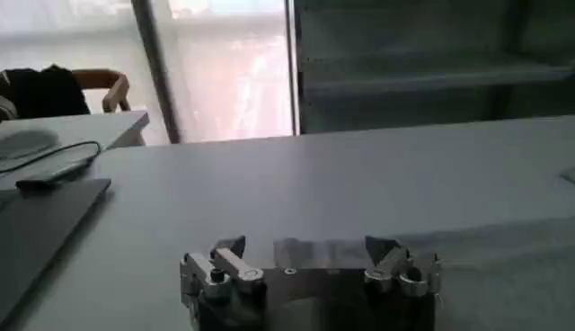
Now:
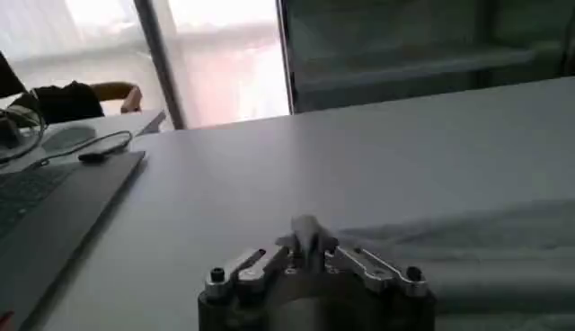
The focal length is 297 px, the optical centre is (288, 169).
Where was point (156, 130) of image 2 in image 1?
[134, 141]
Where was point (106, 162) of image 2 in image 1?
[55, 192]
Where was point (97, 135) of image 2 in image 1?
[59, 143]
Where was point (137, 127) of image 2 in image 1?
[109, 137]
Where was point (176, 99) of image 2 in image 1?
[168, 91]
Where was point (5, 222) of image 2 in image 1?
out of view
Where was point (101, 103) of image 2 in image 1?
[84, 92]
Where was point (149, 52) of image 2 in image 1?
[141, 38]
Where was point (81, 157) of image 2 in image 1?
[20, 184]
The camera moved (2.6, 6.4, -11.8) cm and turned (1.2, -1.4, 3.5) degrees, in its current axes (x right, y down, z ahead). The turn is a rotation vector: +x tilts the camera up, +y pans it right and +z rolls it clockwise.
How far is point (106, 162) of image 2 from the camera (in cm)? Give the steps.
In image 1: (55, 192)
Lens distortion: small
Corrected for the turn = (55, 192) rotated by (-1.2, 1.4, -3.5) degrees = (68, 212)
Disparity in y = 212 − 162 = 50 px
Pixels from centre = 212 − 169 = 43 px
Depth = (focal length × move down − pixels from centre × move ahead) / disparity = (297 × 6.4 − 43 × (-11.8)) / 50 = (1900.8 − (-507.4)) / 50 = 2408.2 / 50 = 48.2 cm
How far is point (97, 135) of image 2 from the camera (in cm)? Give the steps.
In image 1: (59, 143)
Lens distortion: small
Corrected for the turn = (59, 143) rotated by (-1.2, 1.4, -3.5) degrees = (70, 163)
Disparity in y = 163 − 135 = 28 px
Pixels from centre = 163 − 169 = -6 px
Depth = (focal length × move down − pixels from centre × move ahead) / disparity = (297 × 6.4 − (-6) × (-11.8)) / 28 = (1900.8 − 70.8) / 28 = 1830 / 28 = 65.4 cm
